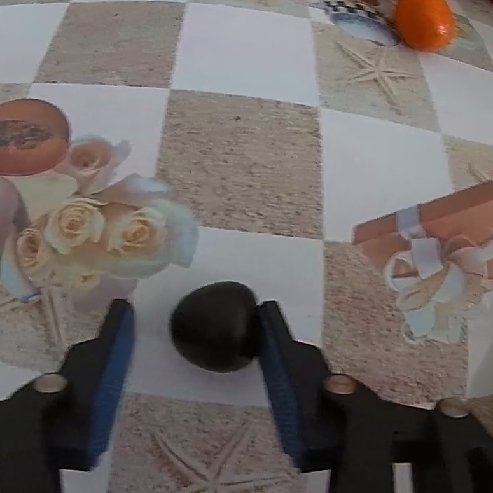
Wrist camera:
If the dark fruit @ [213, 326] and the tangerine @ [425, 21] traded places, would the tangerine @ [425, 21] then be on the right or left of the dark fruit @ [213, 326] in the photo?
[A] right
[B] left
B
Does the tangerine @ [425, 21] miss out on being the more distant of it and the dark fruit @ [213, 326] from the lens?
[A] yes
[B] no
B
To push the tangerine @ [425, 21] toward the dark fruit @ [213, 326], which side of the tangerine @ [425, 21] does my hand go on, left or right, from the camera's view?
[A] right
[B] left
A
